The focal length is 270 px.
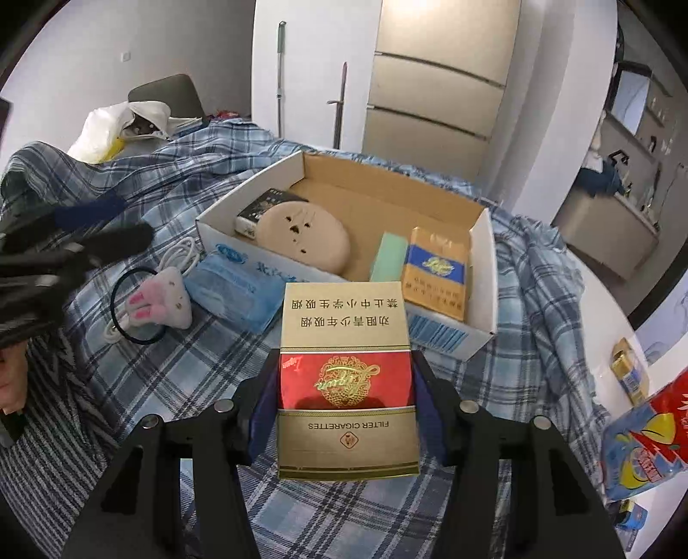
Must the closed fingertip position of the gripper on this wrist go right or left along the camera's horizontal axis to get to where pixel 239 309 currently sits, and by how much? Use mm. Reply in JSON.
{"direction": "left", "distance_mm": 69}

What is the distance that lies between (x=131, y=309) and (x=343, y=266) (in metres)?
0.172

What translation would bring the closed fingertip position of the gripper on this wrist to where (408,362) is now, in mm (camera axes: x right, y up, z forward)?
(26, 5, -25)

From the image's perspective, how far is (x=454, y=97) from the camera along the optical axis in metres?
0.758

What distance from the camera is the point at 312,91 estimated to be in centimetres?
130.9

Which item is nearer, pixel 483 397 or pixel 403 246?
pixel 483 397

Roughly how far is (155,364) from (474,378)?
0.761 ft

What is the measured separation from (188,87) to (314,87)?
0.849 metres

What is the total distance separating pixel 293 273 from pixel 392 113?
1024mm

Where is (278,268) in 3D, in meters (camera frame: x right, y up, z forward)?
(-0.046, 0.013, 0.184)

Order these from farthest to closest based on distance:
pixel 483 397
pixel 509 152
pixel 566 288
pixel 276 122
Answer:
pixel 276 122 > pixel 509 152 > pixel 566 288 > pixel 483 397

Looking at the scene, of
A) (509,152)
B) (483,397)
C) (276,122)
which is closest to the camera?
(483,397)

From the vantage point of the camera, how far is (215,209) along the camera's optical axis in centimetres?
20.6

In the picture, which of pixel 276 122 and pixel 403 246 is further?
pixel 276 122

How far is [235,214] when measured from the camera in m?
0.233

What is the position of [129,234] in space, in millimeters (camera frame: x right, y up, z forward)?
(-111, 27, 102)

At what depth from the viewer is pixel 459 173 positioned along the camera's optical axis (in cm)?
98.0

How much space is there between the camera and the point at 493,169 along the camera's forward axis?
1.335m

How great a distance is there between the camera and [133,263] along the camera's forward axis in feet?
0.647

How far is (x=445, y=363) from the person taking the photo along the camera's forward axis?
7.00 inches

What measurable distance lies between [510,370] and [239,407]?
7.79 inches

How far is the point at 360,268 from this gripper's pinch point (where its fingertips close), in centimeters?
11.2

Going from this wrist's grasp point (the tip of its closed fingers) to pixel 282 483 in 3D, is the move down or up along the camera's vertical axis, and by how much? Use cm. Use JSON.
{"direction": "down", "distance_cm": 7.3}

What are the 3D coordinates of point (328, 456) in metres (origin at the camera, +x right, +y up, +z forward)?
(-0.006, -0.064, 0.085)

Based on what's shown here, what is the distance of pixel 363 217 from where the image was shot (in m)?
0.280

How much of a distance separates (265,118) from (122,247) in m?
1.876

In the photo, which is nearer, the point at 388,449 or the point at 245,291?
the point at 388,449
